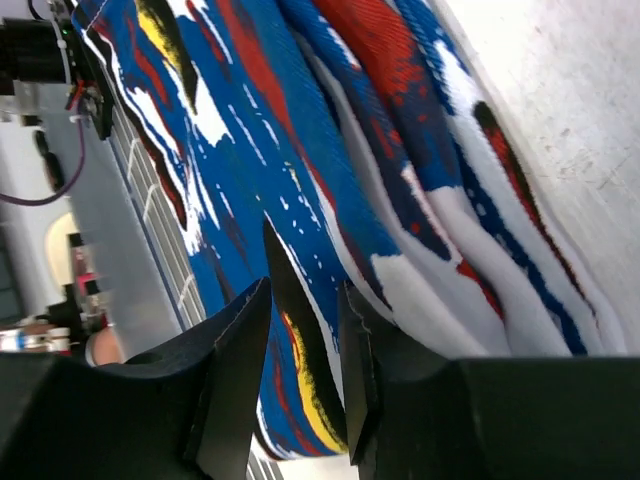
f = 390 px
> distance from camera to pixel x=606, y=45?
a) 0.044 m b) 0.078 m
b
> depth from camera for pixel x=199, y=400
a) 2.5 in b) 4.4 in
a
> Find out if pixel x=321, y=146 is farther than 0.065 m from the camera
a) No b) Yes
b
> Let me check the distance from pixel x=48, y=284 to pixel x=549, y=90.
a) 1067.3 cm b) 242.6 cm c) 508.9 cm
b
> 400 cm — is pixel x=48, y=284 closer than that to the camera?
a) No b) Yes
b
